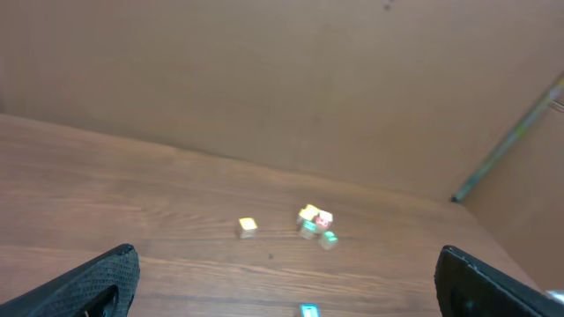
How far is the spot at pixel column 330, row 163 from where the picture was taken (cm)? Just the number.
94.8
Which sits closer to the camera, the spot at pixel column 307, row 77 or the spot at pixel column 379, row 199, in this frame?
spot at pixel column 307, row 77
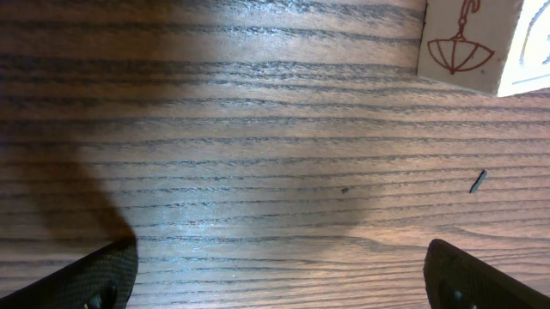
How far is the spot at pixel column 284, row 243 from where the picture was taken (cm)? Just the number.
11.8
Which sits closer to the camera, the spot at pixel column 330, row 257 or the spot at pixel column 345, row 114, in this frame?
spot at pixel column 345, row 114
